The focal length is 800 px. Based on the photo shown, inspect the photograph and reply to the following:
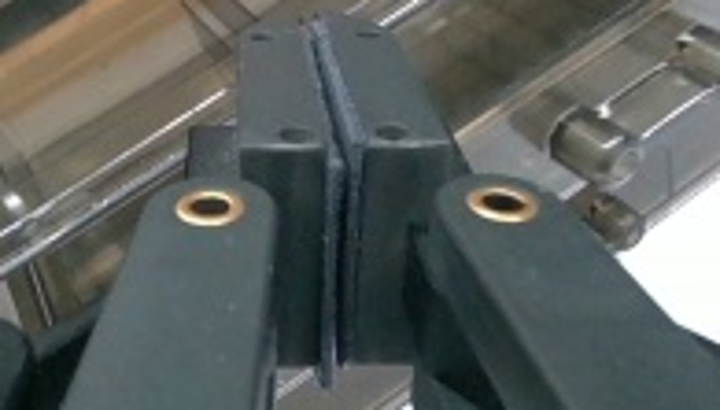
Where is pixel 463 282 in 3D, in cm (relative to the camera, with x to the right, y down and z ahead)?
(0.9, 0.7, 7.3)

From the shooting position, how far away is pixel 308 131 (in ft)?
0.284

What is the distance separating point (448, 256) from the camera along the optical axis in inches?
2.98

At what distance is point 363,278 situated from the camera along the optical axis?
0.089m

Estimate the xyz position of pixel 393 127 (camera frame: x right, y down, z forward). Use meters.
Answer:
(0.003, -0.008, 0.087)

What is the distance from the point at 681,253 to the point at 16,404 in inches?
7.48

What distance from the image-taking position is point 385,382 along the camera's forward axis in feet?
0.654

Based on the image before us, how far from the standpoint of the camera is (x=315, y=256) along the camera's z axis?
0.089 metres

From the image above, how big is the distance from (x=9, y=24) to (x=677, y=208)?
0.191m

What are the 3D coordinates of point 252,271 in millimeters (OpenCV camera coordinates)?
(-9, 6, 69)

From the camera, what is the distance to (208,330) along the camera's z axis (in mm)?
62

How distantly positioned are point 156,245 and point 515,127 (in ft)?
0.377

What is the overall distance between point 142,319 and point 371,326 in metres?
0.035

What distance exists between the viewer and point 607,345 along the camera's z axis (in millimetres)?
63

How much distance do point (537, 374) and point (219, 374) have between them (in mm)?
23

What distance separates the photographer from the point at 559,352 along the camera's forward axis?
0.203 ft

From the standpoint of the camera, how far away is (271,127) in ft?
0.283
